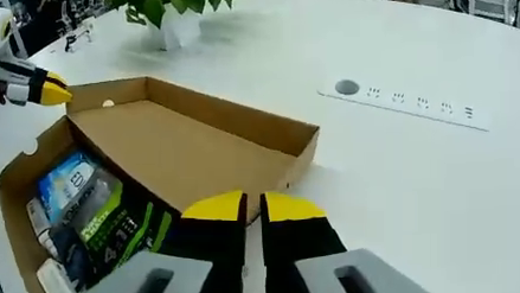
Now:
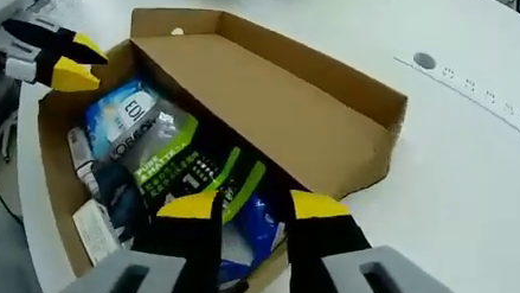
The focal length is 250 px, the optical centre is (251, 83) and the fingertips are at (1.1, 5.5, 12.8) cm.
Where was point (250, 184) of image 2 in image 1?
[162, 232]
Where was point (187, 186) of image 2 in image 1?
[119, 239]
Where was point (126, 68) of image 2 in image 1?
[66, 143]
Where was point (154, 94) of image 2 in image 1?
[93, 163]
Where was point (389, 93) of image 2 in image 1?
[300, 126]
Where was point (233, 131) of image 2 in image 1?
[147, 190]
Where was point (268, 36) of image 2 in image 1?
[186, 95]
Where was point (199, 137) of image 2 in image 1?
[125, 198]
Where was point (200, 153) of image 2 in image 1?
[128, 211]
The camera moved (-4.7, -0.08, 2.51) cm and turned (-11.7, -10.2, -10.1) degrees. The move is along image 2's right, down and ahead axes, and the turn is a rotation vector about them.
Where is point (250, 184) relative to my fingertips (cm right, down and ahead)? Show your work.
Same point in image 1: (162, 232)
Lens distortion: too large to triangulate
Depth by eye ≈ 14.5 cm
Right of the camera ≈ -0.1 cm
Down from the camera ≈ 6.2 cm
From the fingertips = (right, down, depth) - fingertips = (-0.1, 6.2, 14.5) - (1.1, 5.5, 12.8) = (-1.2, 0.7, 1.7) cm
Would the fingertips close on that exact spot? no
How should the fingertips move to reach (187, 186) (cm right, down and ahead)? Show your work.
Same point in image 1: (119, 239)
Lens distortion: too large to triangulate
Depth by eye ≈ 16.3 cm
Right of the camera ≈ -4.6 cm
Down from the camera ≈ 7.3 cm
From the fingertips = (right, down, depth) - fingertips = (-4.6, 7.3, 16.3) - (1.1, 5.5, 12.8) = (-5.7, 1.8, 3.5) cm
Would the fingertips close on that exact spot? no
